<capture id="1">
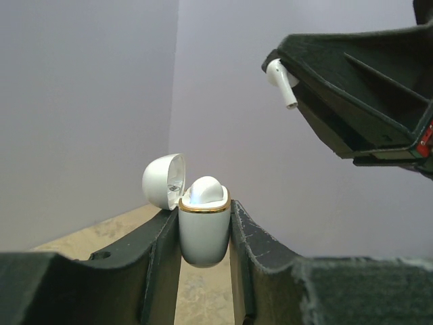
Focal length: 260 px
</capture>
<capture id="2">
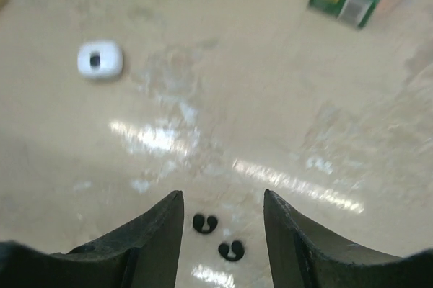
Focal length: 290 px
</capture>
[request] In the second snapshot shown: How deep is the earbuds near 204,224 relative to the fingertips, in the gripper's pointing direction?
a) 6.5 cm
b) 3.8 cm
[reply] a) 6.5 cm
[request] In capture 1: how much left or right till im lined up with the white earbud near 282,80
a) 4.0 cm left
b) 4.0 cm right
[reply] b) 4.0 cm right
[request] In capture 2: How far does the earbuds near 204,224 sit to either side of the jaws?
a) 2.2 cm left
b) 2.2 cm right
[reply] a) 2.2 cm left
